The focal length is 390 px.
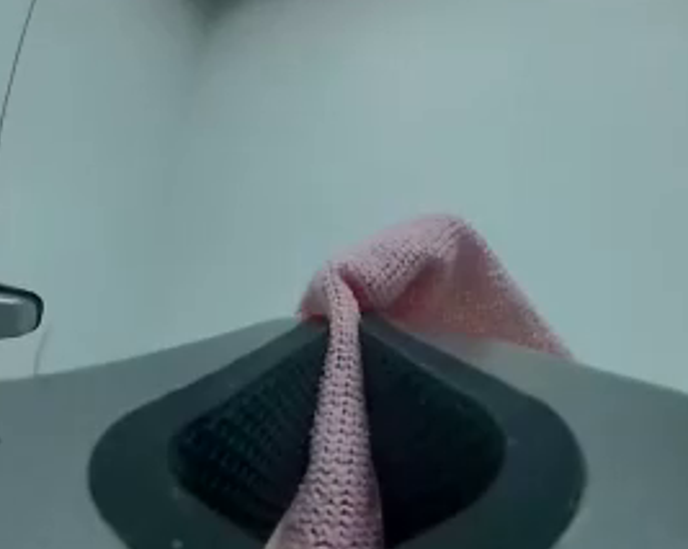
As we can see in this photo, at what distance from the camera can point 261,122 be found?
1.52 metres

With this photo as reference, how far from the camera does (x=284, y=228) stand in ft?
4.71

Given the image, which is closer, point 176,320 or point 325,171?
point 325,171

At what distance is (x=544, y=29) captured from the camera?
3.429 feet

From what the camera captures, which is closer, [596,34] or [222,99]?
[596,34]

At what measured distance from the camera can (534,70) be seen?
3.493 ft

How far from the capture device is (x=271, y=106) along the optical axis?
4.932 ft

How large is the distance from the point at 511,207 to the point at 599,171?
281 mm

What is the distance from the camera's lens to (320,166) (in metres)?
1.39

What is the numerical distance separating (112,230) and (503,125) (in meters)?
1.55

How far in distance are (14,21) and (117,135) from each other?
608 millimetres

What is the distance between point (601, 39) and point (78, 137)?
1945 millimetres

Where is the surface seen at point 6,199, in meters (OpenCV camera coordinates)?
(-1.157, -0.161, 1.103)

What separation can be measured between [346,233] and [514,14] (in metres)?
0.99

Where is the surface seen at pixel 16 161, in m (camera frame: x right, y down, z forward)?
(-1.147, -0.299, 1.101)

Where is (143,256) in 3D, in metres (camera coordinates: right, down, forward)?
(-0.881, -0.038, 1.661)

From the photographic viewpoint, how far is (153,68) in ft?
4.93

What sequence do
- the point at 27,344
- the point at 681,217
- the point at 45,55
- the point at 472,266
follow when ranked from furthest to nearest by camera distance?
the point at 27,344
the point at 45,55
the point at 681,217
the point at 472,266

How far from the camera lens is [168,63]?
1.57m

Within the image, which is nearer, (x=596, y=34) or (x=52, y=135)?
(x=596, y=34)

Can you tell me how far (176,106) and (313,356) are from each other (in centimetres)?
192.4

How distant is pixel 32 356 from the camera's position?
4.211 feet

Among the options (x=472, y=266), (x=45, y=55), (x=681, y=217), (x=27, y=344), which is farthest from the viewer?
(x=27, y=344)
